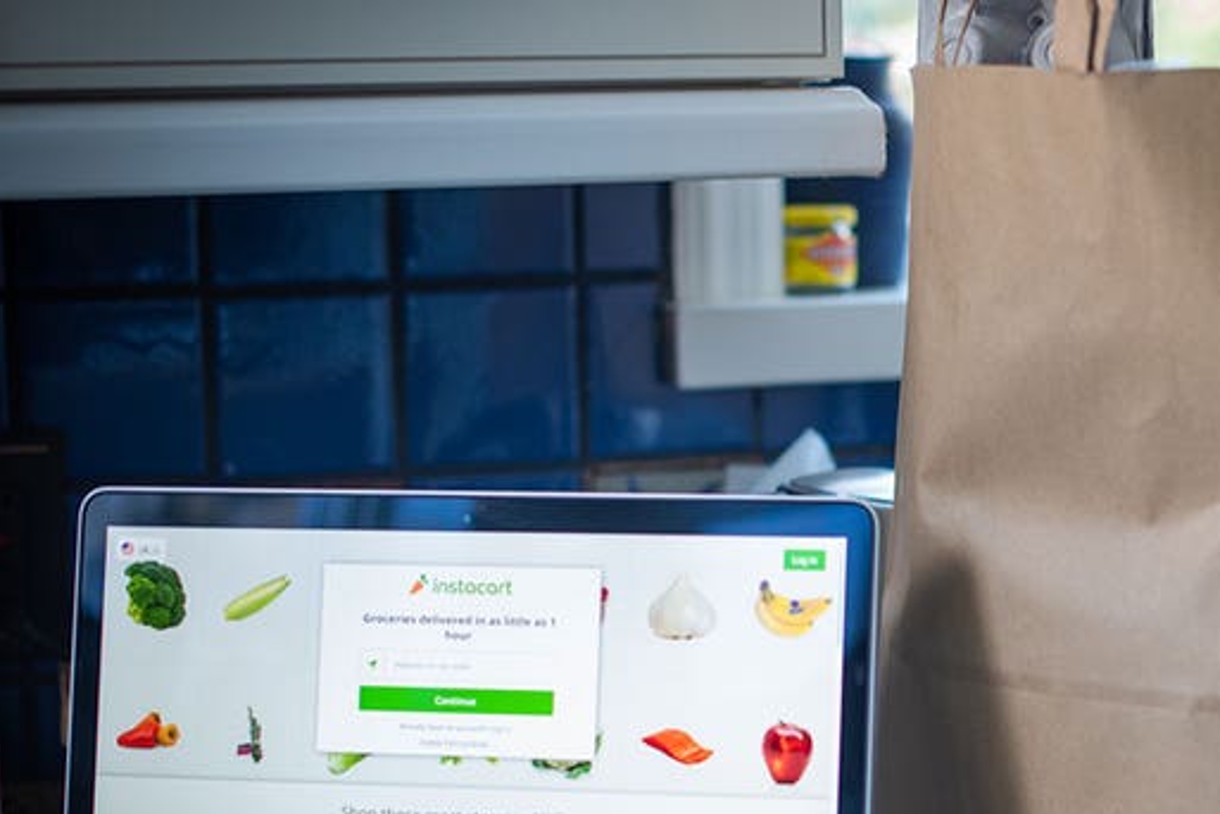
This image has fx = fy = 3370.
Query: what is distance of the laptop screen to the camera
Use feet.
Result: 4.7 feet
